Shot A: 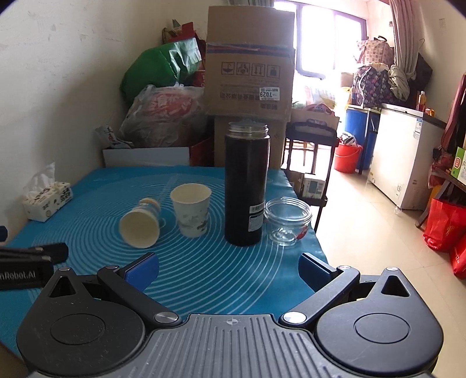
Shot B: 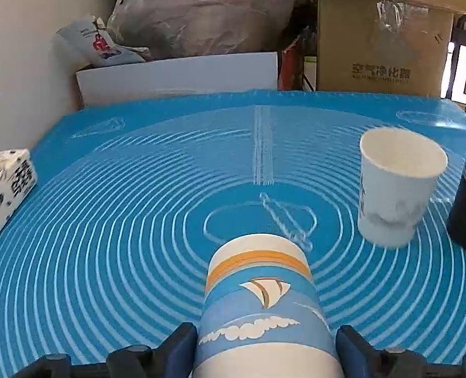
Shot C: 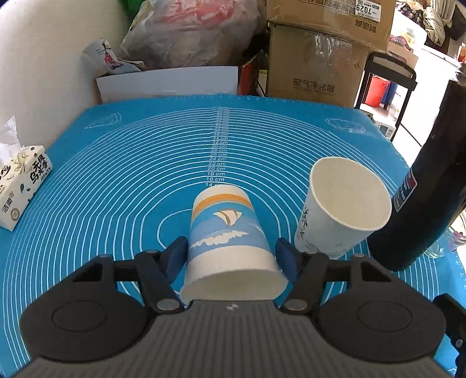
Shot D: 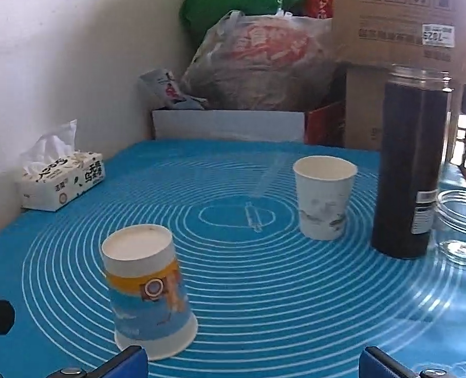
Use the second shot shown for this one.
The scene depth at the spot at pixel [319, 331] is 119 mm.
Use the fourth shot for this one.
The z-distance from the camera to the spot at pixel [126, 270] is 245 mm.
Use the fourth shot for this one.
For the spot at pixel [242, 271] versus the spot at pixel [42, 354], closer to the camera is the spot at pixel [42, 354].
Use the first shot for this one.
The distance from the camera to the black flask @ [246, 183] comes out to 313 mm.
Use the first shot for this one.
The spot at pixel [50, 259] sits 113 mm from the camera.
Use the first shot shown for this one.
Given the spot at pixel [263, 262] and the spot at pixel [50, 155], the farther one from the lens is the spot at pixel [50, 155].
